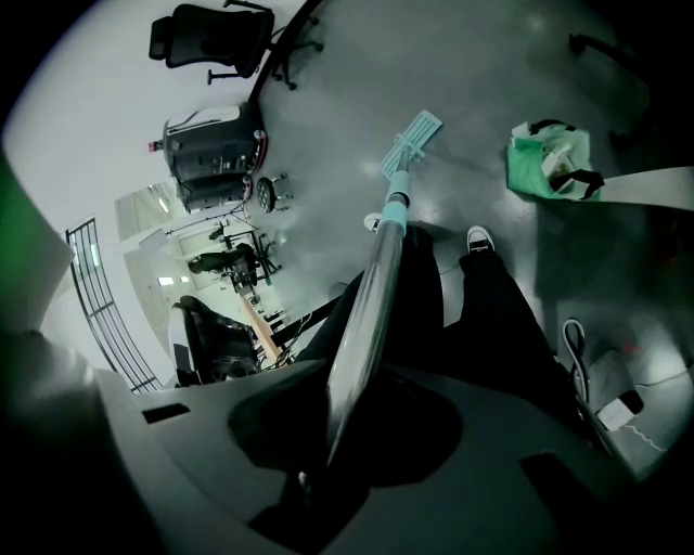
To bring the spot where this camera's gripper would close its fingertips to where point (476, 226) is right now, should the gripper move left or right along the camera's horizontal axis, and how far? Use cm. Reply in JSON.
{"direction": "right", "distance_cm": 53.7}

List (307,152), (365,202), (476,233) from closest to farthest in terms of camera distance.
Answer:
(476,233) → (365,202) → (307,152)

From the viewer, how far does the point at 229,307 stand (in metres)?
5.723

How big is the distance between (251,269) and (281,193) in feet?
3.695

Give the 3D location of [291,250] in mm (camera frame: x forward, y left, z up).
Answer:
(1843, 657, 318)

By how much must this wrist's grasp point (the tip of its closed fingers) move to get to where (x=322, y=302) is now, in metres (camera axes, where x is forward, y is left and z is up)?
(1.669, 0.265, -0.222)

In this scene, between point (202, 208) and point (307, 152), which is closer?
point (307, 152)

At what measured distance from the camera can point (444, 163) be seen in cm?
53.8

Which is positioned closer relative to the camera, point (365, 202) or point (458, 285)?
point (458, 285)

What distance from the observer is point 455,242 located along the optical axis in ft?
2.101

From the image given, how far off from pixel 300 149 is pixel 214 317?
140.3 centimetres

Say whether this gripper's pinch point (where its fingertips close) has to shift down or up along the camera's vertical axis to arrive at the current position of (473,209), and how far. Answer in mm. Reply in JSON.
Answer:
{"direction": "up", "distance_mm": 330}

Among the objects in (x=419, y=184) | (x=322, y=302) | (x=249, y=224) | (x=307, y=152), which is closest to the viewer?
(x=419, y=184)

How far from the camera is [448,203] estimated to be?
1.969 ft

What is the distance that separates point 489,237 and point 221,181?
9.369 feet

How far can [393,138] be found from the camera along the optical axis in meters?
0.628

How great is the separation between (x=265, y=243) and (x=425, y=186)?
7.985 feet

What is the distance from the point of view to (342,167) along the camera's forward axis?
901mm

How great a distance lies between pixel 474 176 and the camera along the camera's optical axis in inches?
18.89

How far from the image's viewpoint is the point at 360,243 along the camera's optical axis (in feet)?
3.447

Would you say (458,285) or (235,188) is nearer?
(458,285)

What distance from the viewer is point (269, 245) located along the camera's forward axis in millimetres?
2164

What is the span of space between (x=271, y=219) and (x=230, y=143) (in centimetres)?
99.6

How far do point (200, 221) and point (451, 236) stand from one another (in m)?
3.040

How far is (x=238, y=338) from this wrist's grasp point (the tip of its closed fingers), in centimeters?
18.2

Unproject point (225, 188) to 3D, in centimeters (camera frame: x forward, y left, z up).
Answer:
(181.8, 172.5, 127.4)

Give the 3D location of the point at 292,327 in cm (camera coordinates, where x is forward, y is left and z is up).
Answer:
(102.3, 36.3, -32.9)
